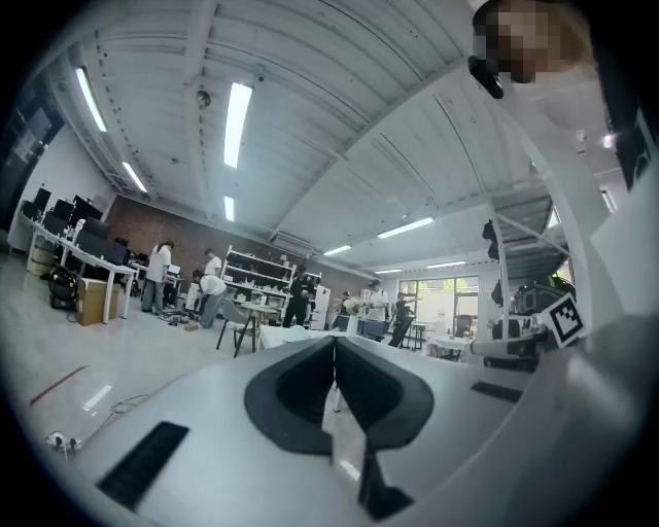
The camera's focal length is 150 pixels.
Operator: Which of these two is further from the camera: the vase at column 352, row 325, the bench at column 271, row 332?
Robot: The more distant is the vase.
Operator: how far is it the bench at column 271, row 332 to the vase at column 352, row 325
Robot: approx 2.0 ft
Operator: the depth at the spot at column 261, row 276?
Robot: That's 13.7 ft.
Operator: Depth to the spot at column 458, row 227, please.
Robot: Roughly 9.3 ft from the viewpoint.
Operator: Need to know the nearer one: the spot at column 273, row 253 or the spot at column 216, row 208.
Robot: It looks like the spot at column 216, row 208 is nearer.
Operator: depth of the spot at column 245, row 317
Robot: That's 6.0 ft.
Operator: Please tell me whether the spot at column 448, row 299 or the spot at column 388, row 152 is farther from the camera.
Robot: I'd go with the spot at column 448, row 299.
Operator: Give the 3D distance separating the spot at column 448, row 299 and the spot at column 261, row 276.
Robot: Approximately 20.3 ft.
